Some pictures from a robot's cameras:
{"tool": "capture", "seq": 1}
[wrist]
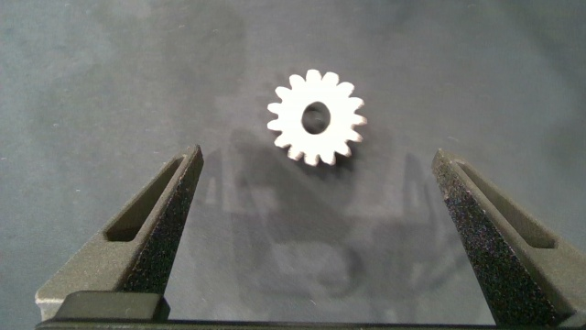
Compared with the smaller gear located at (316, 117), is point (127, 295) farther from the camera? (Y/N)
N

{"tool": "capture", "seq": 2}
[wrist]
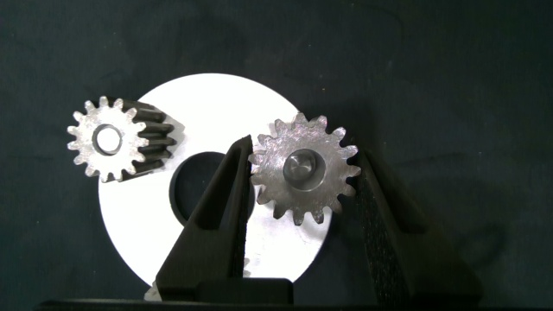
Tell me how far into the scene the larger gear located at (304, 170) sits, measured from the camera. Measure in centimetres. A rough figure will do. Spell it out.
Eleven centimetres

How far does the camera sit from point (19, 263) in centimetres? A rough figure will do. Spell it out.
Eighteen centimetres

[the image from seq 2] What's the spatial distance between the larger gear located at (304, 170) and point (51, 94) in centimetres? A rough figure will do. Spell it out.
Seventeen centimetres

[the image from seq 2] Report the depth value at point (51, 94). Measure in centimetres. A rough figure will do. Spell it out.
Seventeen centimetres

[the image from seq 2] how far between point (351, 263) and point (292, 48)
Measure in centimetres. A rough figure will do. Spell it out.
Thirteen centimetres

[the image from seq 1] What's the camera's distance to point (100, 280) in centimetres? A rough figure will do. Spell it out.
Seven centimetres

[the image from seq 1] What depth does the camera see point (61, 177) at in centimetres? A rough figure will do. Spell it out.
Fifteen centimetres

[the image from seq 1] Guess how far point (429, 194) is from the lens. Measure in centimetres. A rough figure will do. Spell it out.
Sixteen centimetres

